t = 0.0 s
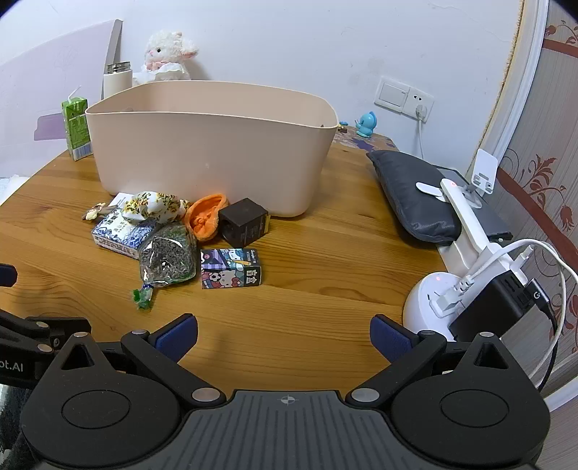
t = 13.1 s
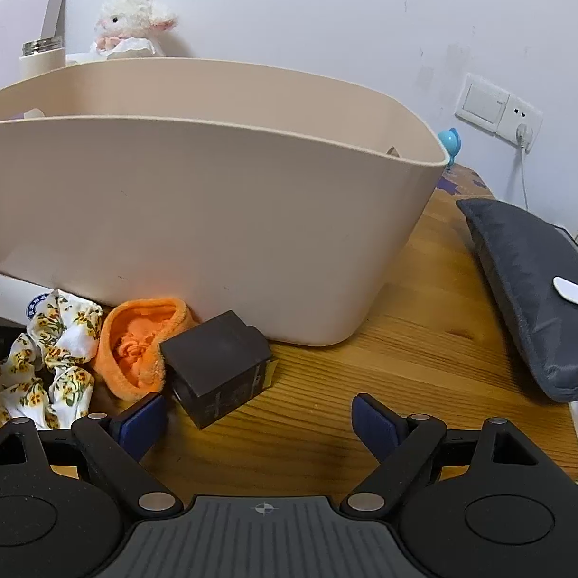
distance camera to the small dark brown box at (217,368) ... 14.6 cm
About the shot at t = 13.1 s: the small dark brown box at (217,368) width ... 4.9 cm
